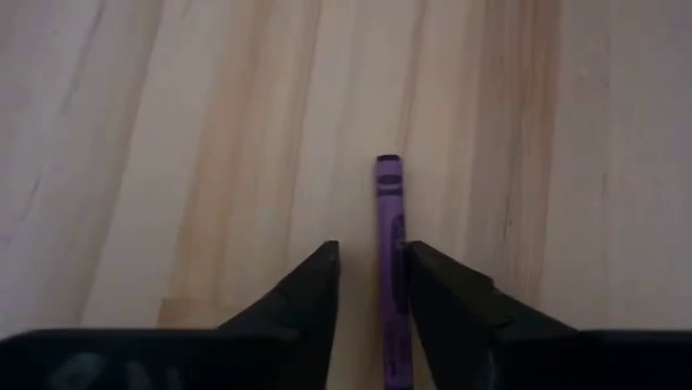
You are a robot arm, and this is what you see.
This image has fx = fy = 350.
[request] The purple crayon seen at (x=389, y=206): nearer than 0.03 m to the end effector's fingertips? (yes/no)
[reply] yes
